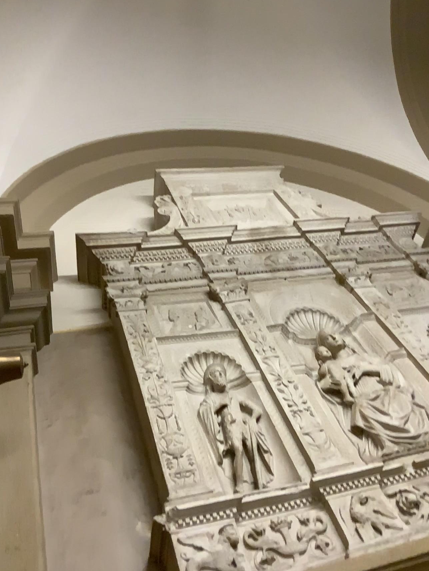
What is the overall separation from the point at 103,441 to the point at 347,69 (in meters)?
3.66

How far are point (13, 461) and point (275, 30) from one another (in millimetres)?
3932

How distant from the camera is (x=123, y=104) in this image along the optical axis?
4240 mm

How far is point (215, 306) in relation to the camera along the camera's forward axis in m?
2.85

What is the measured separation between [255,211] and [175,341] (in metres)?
1.47

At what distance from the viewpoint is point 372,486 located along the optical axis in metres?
1.96

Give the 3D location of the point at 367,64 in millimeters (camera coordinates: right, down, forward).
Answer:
(1257, -1809, 4410)

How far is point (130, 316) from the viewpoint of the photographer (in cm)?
263

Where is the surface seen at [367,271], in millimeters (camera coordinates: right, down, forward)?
(943, -84, 3288)

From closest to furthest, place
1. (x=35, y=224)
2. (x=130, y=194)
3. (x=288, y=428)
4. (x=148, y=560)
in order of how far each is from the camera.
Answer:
(x=148, y=560) → (x=288, y=428) → (x=35, y=224) → (x=130, y=194)

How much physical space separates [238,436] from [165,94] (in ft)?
10.5

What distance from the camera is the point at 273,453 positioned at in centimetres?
212

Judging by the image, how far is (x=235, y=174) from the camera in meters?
4.02

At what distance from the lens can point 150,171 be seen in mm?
4352

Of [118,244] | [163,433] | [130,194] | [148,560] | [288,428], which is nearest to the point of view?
[148,560]

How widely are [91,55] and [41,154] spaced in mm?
904

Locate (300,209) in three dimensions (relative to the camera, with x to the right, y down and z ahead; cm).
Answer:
(59, -53, 370)

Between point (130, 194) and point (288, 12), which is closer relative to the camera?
point (130, 194)

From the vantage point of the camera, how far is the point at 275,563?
1680 mm

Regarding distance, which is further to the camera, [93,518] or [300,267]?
[300,267]

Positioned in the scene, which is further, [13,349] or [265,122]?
[265,122]

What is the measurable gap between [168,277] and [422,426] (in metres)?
1.52

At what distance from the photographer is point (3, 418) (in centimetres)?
204
